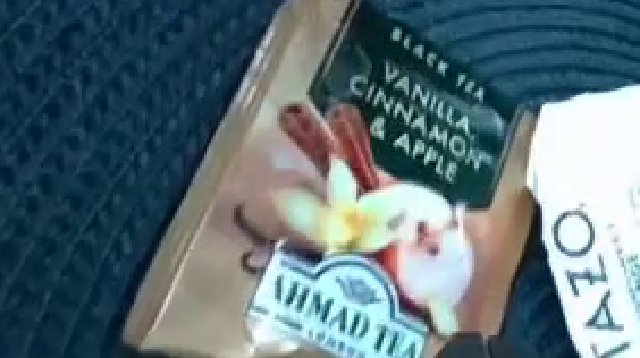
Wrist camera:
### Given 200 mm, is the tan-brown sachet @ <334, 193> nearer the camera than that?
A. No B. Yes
B

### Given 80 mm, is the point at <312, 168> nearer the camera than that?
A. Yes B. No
B

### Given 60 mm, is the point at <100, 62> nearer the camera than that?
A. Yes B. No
B

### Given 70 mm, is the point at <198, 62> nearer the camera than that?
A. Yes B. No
B

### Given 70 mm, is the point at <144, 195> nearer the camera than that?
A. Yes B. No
B

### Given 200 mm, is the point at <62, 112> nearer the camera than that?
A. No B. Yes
B

